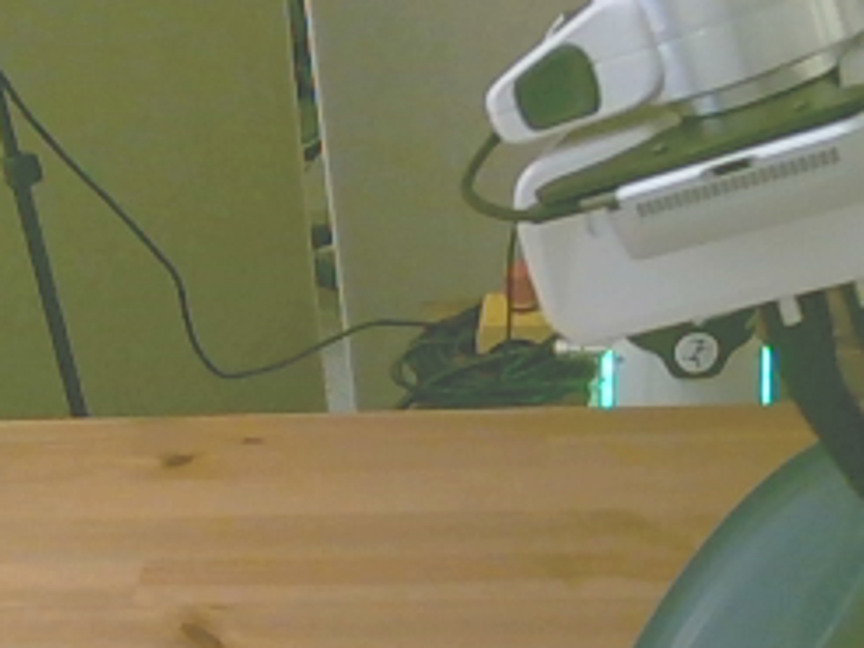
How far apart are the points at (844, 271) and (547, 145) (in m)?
0.108
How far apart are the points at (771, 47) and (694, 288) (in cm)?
9.5
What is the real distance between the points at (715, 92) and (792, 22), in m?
0.029
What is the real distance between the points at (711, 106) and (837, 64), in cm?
4.0
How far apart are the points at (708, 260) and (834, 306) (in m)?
0.046
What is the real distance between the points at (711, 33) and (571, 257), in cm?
10.4
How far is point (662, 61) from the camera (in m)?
0.414
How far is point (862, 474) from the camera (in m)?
0.497
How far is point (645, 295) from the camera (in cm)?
48.2
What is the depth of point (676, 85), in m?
0.416
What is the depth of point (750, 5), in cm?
39.5
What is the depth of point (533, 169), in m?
0.464
